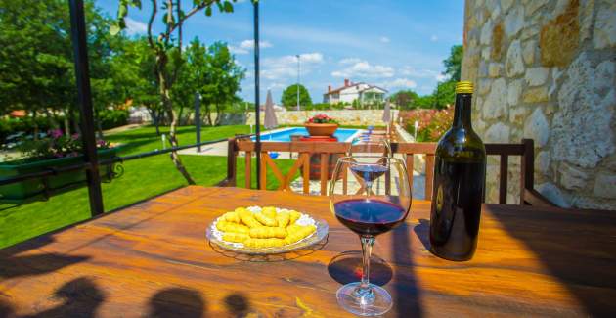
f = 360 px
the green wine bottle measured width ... 0.079 meters
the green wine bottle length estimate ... 0.290 meters
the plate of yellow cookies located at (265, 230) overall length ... 0.220 meters
